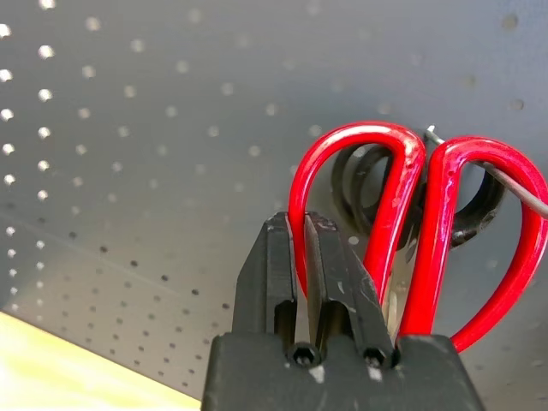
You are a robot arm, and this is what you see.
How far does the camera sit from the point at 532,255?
109 mm

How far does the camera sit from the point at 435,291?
104 mm

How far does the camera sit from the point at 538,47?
134 mm

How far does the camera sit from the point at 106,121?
187 mm

